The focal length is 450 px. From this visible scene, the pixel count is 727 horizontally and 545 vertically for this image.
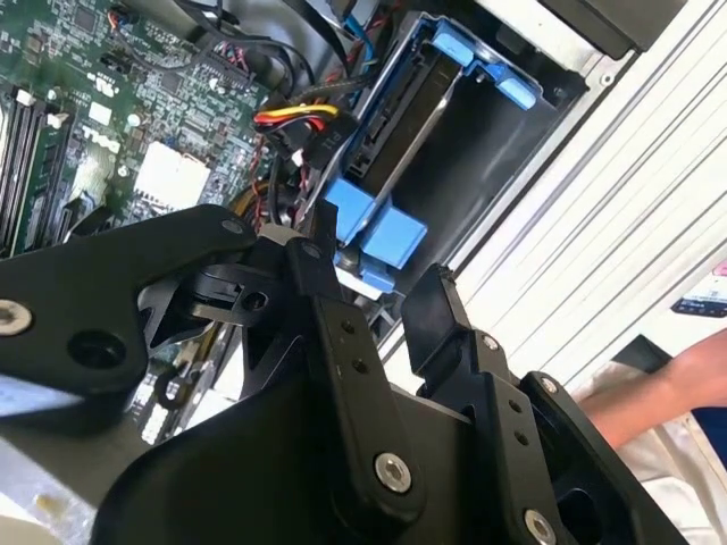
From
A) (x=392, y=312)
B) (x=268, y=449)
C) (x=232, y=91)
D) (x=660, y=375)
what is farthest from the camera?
(x=660, y=375)

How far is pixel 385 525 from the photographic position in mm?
60

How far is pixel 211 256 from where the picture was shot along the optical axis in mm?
97

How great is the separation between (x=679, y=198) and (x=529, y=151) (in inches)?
10.30

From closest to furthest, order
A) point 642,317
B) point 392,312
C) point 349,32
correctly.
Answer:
point 349,32 → point 392,312 → point 642,317

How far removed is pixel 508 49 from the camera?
17.1 cm

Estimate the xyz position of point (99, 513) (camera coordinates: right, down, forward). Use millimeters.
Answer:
(-31, 28, 52)

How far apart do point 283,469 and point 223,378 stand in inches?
7.81

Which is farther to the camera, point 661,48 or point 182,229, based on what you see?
point 661,48

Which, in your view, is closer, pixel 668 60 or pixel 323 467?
pixel 323 467

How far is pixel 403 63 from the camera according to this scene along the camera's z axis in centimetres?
18.1

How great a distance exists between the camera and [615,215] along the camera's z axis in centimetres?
37.8

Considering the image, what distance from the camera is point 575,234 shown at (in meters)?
0.39

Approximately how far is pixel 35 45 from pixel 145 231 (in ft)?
0.98

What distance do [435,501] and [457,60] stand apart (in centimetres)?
15.5

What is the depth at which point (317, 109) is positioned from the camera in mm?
157

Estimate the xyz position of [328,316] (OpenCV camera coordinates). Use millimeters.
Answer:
(-7, 9, 92)

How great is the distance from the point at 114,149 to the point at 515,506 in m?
0.35

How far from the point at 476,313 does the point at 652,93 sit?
0.741 ft

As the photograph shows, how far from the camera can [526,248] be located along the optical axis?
39.4 cm

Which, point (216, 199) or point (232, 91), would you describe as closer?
point (232, 91)

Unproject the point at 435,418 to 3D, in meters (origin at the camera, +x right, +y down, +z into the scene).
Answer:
(0.015, 0.030, 0.090)

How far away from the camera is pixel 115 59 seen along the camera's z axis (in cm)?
29.7
